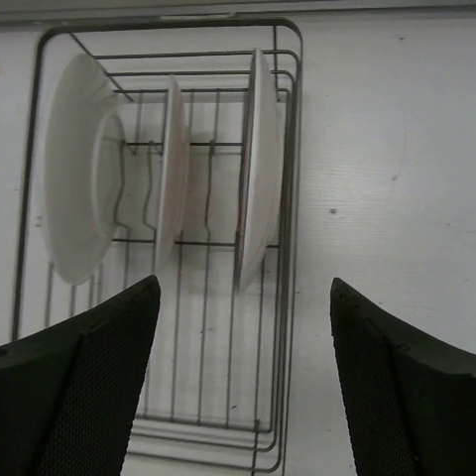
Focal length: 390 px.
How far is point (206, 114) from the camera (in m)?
0.45
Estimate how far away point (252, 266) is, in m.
0.27
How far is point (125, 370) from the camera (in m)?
0.11
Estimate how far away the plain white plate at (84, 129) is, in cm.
31.8
